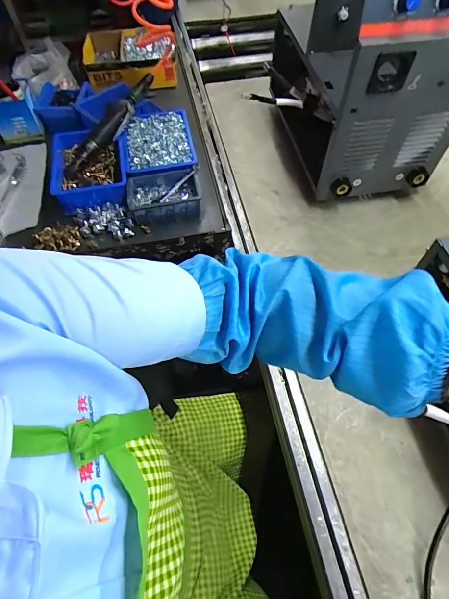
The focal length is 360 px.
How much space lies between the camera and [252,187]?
0.809 meters

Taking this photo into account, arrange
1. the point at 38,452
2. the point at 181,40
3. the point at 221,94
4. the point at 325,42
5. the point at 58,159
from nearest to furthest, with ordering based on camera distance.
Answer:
the point at 38,452 < the point at 325,42 < the point at 58,159 < the point at 221,94 < the point at 181,40

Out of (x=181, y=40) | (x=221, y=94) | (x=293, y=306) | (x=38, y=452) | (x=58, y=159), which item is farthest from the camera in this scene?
(x=181, y=40)

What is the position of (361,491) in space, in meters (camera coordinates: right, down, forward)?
(0.189, 0.264, 0.490)

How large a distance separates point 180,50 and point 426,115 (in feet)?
3.109

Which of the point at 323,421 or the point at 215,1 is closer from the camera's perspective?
the point at 323,421

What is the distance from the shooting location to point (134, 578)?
0.243 meters

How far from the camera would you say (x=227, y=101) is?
103.7 centimetres

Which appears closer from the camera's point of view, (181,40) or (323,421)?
(323,421)

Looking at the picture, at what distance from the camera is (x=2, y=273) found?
0.219 meters

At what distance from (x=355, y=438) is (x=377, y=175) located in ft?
1.657

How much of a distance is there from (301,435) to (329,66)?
68.3cm

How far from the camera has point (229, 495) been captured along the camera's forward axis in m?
0.626

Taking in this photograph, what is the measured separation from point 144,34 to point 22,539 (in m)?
1.176

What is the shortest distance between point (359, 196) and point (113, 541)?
750 millimetres

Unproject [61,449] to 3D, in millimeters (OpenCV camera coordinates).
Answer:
(-104, 95, 226)

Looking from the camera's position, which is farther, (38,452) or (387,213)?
(387,213)

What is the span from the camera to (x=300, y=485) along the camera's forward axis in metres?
0.499

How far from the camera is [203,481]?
0.579m

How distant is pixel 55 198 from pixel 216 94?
0.614 meters

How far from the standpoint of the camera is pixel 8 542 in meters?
0.165

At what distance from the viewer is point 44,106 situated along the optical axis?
2.803 feet

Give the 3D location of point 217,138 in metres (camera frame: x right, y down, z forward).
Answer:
(-0.019, -0.419, 0.926)
